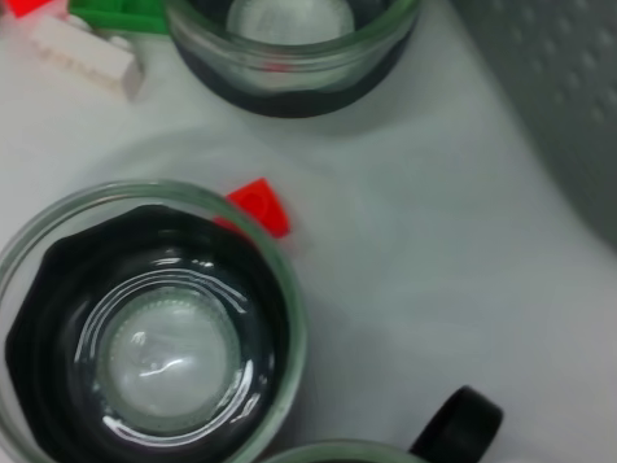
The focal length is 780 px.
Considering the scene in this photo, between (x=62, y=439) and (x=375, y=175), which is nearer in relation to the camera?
(x=62, y=439)

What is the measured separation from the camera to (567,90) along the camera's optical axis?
0.201 meters

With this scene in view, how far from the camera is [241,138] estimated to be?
239 millimetres

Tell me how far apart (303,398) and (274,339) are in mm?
27

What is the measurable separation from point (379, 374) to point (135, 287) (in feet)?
0.234

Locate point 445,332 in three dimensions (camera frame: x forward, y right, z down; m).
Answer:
(0.224, 0.039, 0.029)

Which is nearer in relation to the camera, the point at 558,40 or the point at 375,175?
the point at 558,40

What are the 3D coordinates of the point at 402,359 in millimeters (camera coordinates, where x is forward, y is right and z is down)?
(221, 26, 36)

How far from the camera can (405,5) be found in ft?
0.661

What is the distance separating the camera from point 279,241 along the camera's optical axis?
23.0 centimetres

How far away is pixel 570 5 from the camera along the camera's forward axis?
18.2cm

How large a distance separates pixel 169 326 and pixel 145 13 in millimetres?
96

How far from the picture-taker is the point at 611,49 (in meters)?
0.177

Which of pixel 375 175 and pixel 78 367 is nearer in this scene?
pixel 78 367

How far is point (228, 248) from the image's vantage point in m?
0.203

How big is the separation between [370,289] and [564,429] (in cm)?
6.4

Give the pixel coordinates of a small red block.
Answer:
[257, 209]

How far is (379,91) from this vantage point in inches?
9.61
